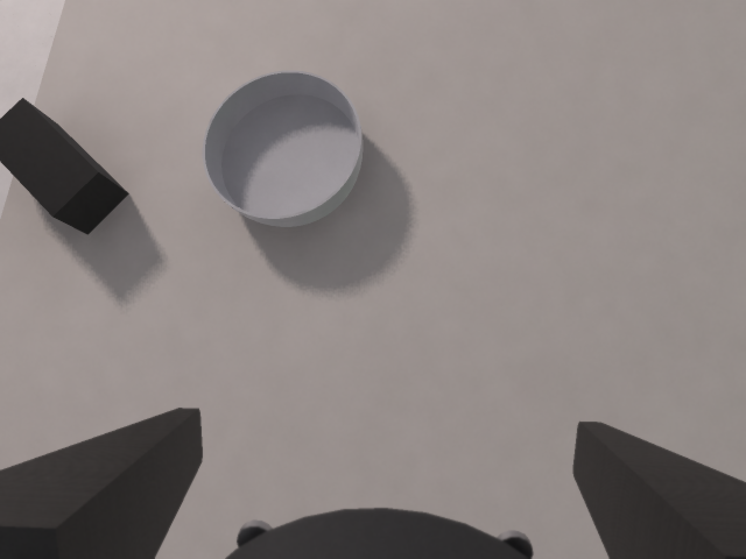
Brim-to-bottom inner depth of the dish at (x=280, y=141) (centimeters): 1.9
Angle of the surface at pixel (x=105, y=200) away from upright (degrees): 0
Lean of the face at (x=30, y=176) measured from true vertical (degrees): 90
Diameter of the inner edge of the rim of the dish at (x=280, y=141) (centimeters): 9.0
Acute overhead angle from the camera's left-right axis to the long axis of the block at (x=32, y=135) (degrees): 43
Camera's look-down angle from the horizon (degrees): 74
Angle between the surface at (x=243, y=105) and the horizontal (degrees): 81
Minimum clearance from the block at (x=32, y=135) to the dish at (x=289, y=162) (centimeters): 5.9
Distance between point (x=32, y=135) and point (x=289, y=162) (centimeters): 15.3
